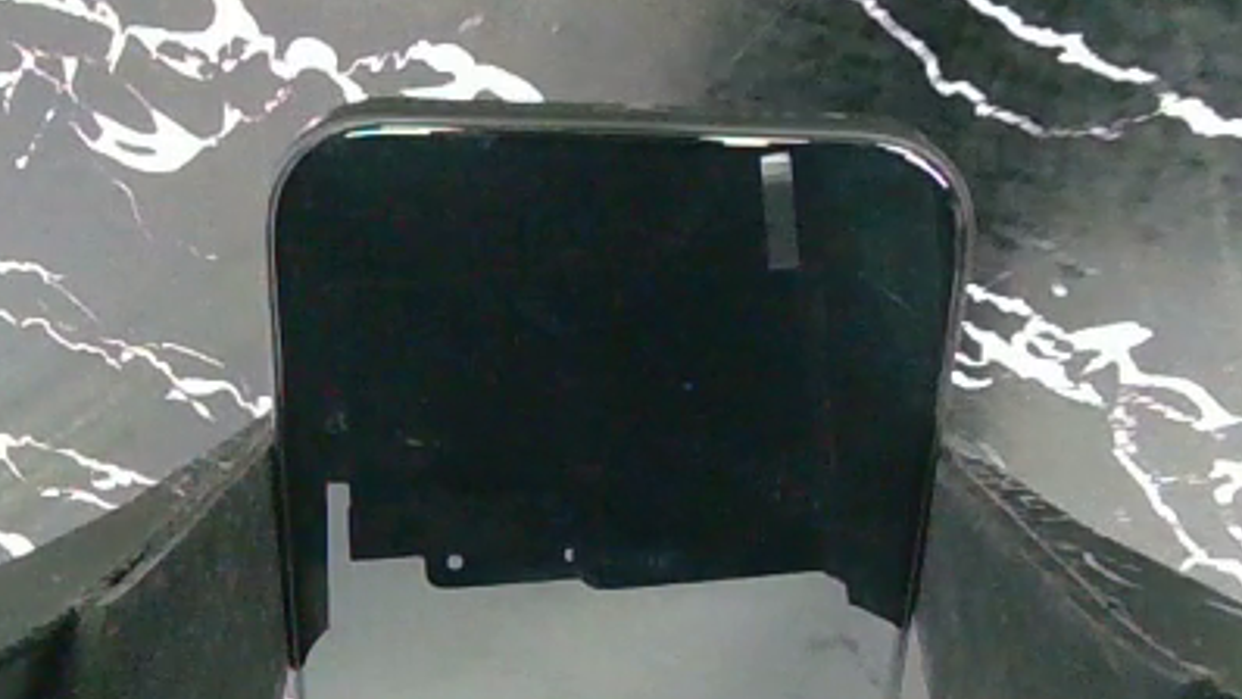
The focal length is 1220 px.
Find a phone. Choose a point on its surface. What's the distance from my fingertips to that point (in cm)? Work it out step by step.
Where the fingertips would meet: at (619, 466), depth ≈ 14.9 cm
Phone: at (613, 360), depth ≈ 12.4 cm
Ahead = object depth - fingertip depth = 12.4 - 14.9 = -2.5 cm
Right of the fingertips ≈ 0.0 cm
Down from the fingertips ≈ -1.4 cm
Straight-line distance = √(ahead² + right² + down²) = √((-2.5)² + 0.0² + (-1.4)²) = 2.9 cm
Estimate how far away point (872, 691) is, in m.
0.14
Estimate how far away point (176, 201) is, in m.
0.23
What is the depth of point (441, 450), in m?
0.13
